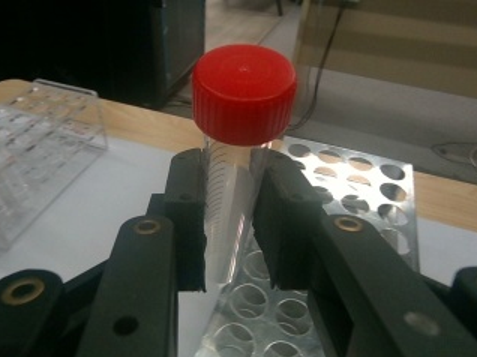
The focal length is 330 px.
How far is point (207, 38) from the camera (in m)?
2.530
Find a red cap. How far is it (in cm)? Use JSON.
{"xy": [243, 75], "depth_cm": 6.1}
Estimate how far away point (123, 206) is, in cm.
31.5
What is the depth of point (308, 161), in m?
0.255
